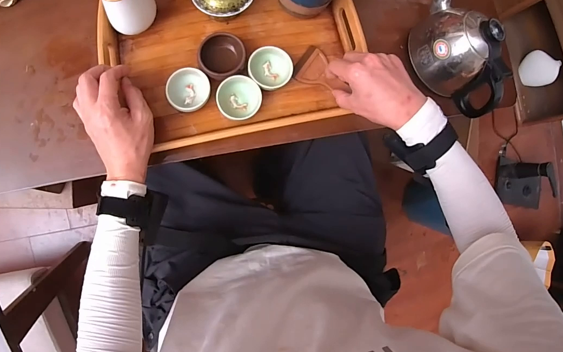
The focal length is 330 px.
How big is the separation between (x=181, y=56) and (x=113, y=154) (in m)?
0.168

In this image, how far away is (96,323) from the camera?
27.7cm

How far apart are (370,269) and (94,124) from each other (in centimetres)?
46.2

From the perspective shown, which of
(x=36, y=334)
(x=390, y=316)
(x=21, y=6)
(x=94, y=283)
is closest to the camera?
(x=94, y=283)

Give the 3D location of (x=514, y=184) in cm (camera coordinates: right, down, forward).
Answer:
(114.4, 4.6, 133.9)

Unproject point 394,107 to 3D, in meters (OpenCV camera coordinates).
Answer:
(0.129, -0.078, 0.357)

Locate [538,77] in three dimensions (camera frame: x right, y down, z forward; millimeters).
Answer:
(1338, -498, 1283)

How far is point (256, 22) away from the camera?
0.443 m

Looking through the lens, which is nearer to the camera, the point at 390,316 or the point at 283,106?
the point at 283,106

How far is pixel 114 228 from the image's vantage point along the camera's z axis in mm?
318

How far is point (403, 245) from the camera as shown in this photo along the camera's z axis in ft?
3.926

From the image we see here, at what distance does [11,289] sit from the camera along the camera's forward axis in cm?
55.5

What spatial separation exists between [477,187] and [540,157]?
1.521 meters

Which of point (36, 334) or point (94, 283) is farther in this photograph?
point (36, 334)

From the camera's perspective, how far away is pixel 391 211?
3.872 feet

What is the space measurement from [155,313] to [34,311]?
384mm

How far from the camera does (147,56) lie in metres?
0.412

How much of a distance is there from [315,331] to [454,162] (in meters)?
0.242

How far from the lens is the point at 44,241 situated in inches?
39.15

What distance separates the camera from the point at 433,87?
49.7 centimetres

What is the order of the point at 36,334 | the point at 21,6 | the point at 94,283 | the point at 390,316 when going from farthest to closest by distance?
1. the point at 390,316
2. the point at 36,334
3. the point at 21,6
4. the point at 94,283

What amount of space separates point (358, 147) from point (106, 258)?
1.488 ft
